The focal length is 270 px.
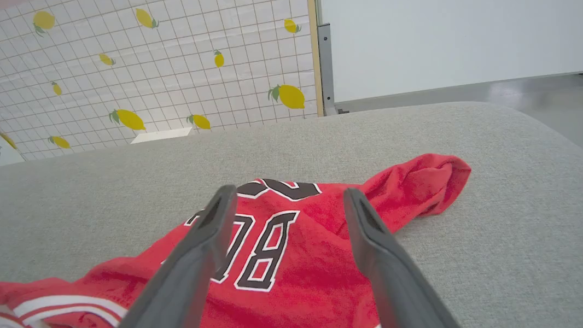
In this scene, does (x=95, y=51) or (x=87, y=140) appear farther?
(x=87, y=140)

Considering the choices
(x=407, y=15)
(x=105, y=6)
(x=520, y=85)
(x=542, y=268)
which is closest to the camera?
(x=542, y=268)

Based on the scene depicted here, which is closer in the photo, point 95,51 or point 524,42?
point 95,51

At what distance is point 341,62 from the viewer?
101.3 centimetres

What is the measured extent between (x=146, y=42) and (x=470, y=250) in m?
0.930

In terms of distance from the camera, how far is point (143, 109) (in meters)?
0.927

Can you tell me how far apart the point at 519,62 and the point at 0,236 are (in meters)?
1.469

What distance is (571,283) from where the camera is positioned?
0.619ft

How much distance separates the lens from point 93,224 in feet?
0.921

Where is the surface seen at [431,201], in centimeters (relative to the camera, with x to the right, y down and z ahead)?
(11.3, 3.1, 22.1)

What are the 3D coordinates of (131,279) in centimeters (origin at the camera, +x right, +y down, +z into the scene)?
(-12.0, 8.7, 19.4)

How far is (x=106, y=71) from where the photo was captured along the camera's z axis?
0.845 metres

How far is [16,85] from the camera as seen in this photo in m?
0.864

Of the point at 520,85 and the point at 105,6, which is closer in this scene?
the point at 105,6

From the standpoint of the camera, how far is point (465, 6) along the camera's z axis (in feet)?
2.973

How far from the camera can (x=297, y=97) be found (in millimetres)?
905

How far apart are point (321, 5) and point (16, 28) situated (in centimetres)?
95.6

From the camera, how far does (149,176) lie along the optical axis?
34.4cm

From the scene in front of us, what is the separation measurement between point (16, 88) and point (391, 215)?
49.89 inches

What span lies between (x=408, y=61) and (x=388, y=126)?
777 mm

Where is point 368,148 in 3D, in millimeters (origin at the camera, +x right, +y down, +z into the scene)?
(93, -18, 333)

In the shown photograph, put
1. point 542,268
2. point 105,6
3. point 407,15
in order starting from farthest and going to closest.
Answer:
point 407,15 → point 105,6 → point 542,268

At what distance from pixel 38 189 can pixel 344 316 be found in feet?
1.453
